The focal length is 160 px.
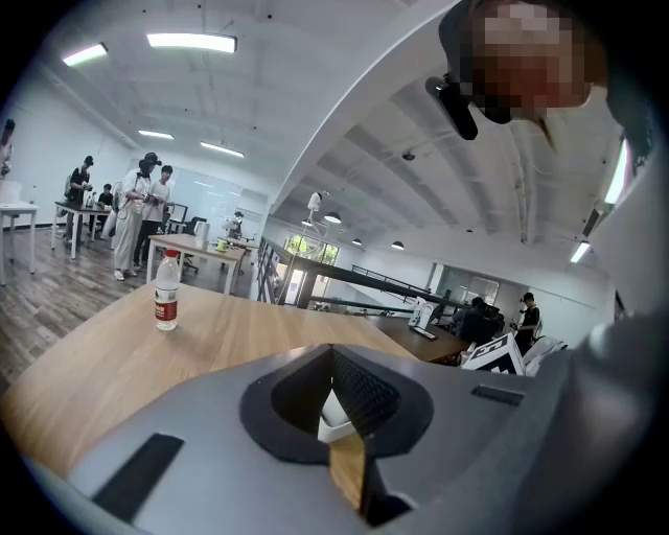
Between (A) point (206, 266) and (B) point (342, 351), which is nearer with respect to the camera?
(B) point (342, 351)

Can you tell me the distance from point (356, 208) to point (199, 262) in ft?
17.485

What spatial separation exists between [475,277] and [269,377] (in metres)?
6.329

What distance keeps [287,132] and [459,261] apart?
6171 millimetres

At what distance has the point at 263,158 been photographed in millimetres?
4052

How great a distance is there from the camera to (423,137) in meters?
2.044

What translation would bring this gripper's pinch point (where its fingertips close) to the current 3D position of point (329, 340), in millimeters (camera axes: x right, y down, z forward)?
(-19, 243, 492)

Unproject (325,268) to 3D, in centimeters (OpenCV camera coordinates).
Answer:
(-4.5, 0.7, 101.0)

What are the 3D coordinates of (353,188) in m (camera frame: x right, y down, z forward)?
(0.658, -2.442, 4.579)

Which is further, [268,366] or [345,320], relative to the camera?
[345,320]

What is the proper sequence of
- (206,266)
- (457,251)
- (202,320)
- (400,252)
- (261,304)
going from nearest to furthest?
(202,320) < (261,304) < (206,266) < (457,251) < (400,252)

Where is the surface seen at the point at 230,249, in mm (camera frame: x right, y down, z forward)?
(-1364, -238, 1887)

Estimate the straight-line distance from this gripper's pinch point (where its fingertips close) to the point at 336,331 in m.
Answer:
0.632

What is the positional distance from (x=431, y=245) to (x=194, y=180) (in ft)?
26.018

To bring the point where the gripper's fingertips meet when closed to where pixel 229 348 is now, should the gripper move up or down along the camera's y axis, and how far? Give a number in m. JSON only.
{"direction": "down", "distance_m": 0.172}

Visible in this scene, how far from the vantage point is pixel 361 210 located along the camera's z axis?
232.18 inches

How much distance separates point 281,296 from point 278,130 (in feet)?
13.246

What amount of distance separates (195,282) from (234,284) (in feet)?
2.103

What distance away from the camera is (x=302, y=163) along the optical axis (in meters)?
1.844

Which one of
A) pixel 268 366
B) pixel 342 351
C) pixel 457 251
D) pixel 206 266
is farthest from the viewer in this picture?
pixel 457 251

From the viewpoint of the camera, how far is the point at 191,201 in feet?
11.050

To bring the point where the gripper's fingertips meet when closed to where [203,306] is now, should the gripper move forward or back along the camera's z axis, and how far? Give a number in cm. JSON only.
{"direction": "forward", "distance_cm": 37.8}

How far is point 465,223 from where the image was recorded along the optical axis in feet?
13.969

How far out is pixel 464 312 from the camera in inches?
62.69

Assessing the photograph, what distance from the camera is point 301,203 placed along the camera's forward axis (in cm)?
588.7

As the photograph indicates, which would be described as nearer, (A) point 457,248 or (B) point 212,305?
(B) point 212,305

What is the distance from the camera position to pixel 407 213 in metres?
5.157
